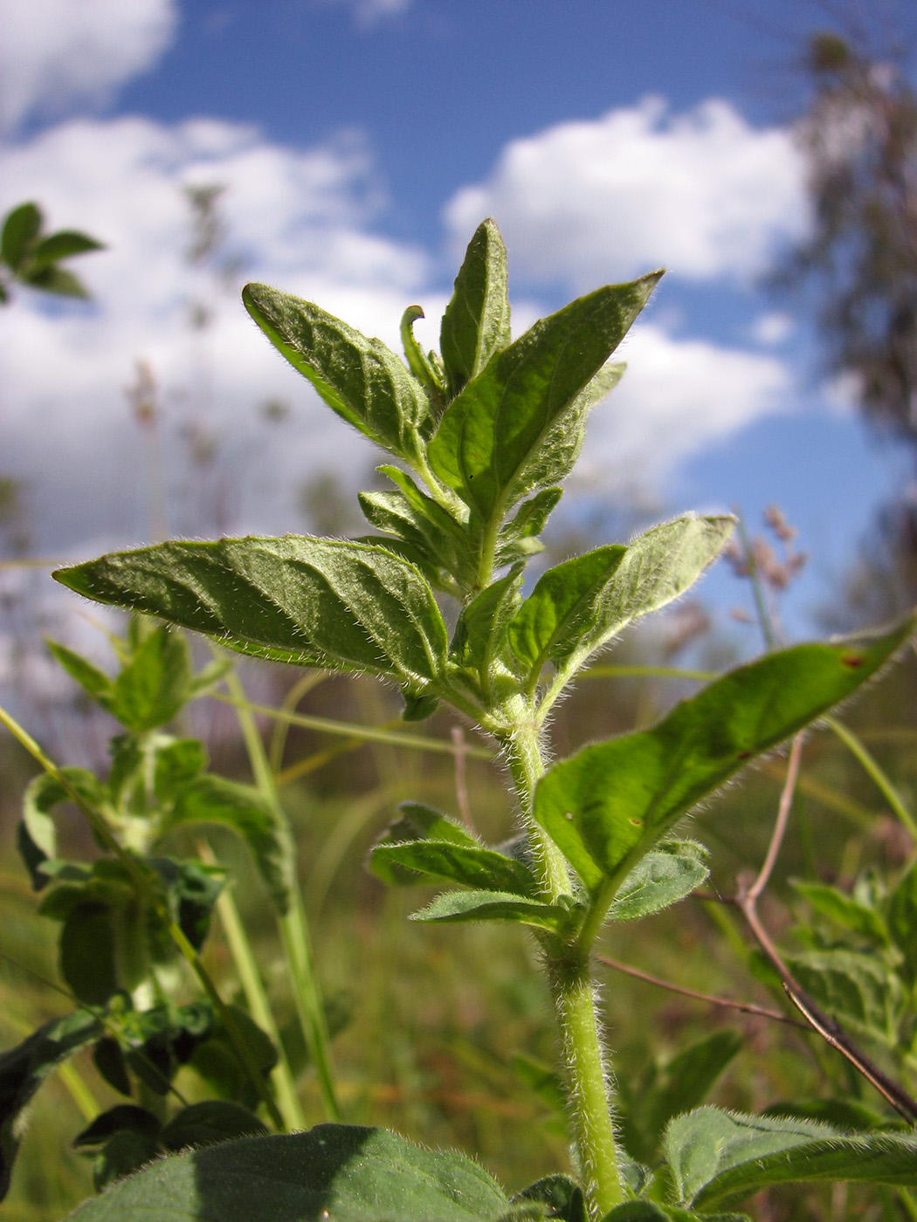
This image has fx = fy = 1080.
Looking through the camera, the green leaf @ (281, 601) is about 7.9 centimeters away.
From the lens, the point at (550, 642) is about 9.1 centimeters away.
The vector from the point at (471, 640) to the green leaf @ (281, 601) has a length of 1.7 centimeters.
The estimated distance from the point at (550, 642) to the point at (202, 559) is 3.0 centimeters.
Relative to the camera, the point at (471, 640) sits at a depth of 8.8 centimeters.
